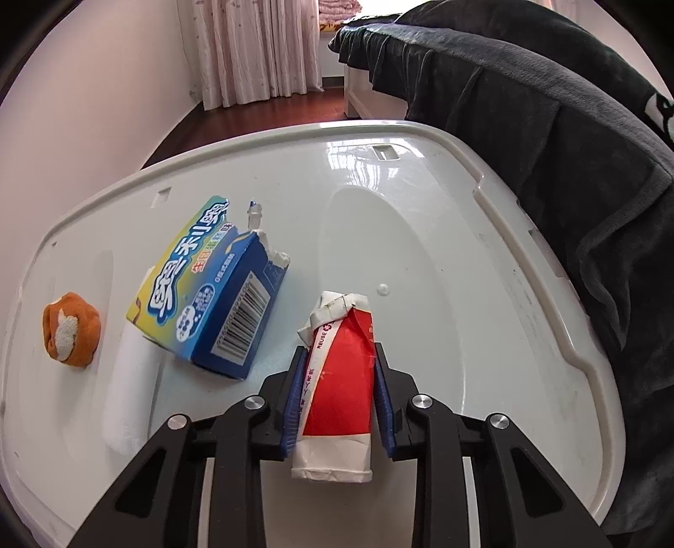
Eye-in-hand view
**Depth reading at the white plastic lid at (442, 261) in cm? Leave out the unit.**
15.5

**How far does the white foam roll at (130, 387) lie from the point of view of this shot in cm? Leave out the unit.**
11.1

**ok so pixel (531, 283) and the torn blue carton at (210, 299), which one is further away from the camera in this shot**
pixel (531, 283)

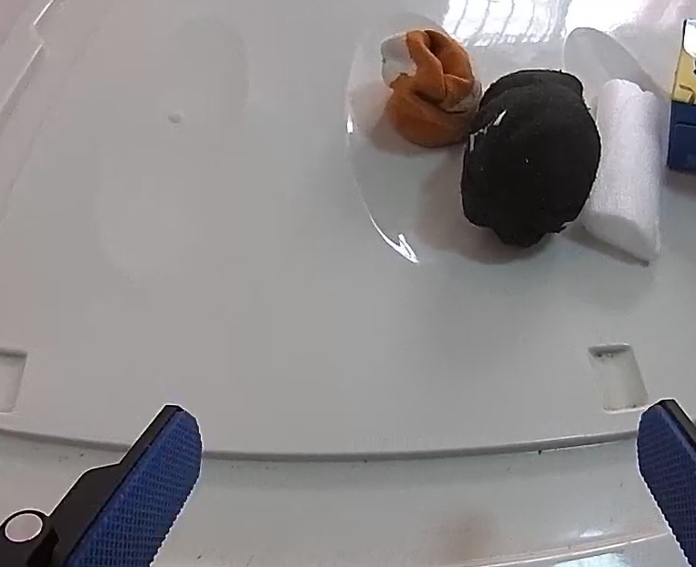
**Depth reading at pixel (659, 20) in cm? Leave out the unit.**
32.5

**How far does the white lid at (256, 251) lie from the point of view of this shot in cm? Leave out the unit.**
21.4

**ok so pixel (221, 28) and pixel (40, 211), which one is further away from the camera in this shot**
pixel (221, 28)

